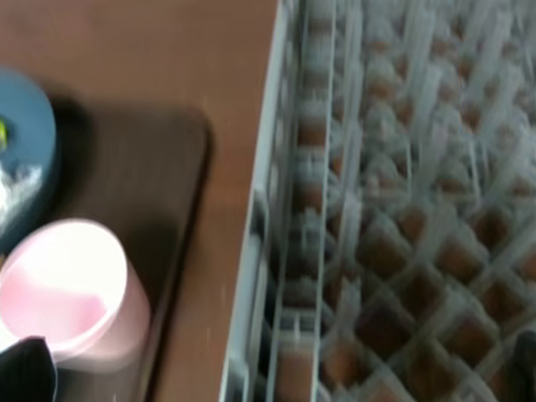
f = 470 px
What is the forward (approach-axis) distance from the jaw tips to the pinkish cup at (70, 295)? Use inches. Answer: approximately 6.9in
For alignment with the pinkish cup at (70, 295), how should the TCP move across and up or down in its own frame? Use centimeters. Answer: left 13.1cm, down 10.5cm
